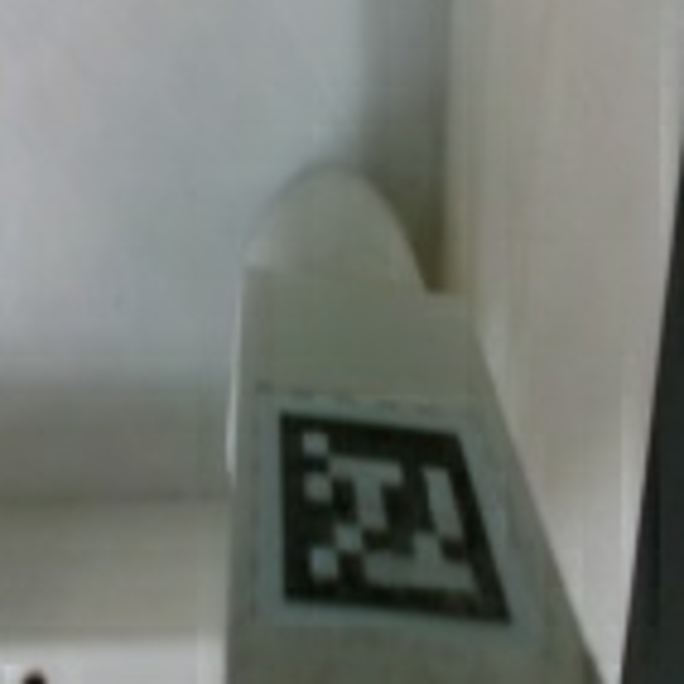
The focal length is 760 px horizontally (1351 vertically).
In camera coordinates, the leg near (387,517) has a depth of 8 centimeters.
The z-distance from the camera to point (248,570) is 7 centimeters.
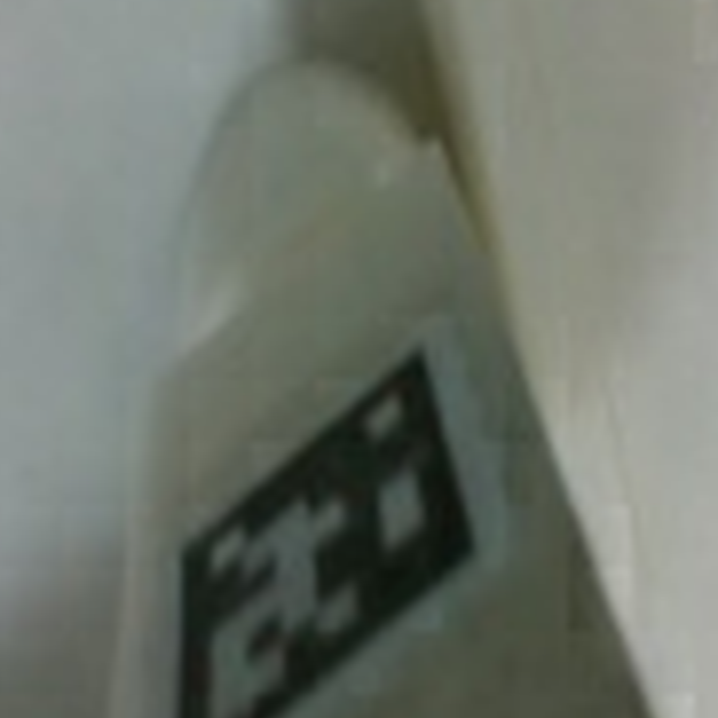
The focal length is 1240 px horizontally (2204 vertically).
In camera coordinates, the leg near (366,556) has a depth of 8 centimeters.
The z-distance from the camera to point (161,82) is 14 centimeters.
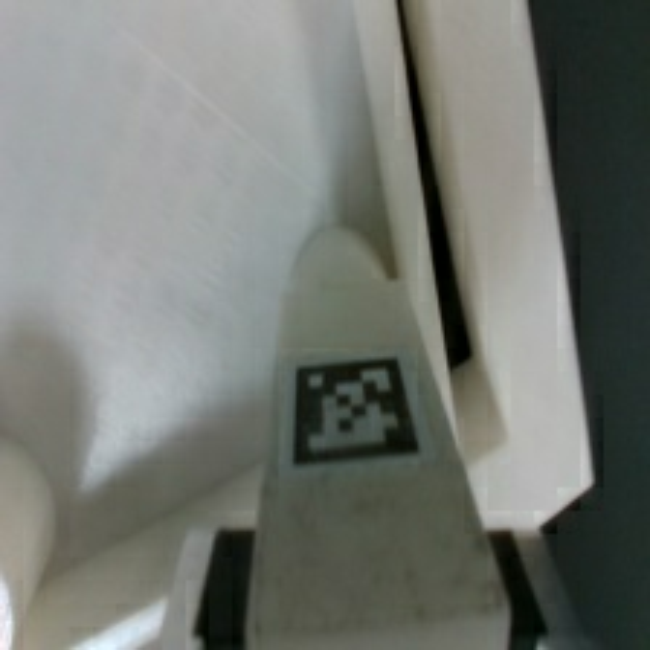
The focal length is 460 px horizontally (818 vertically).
In camera coordinates, point (520,454) has a depth of 12 centimeters.
The z-distance from the camera to point (190,352) is 13 centimeters.
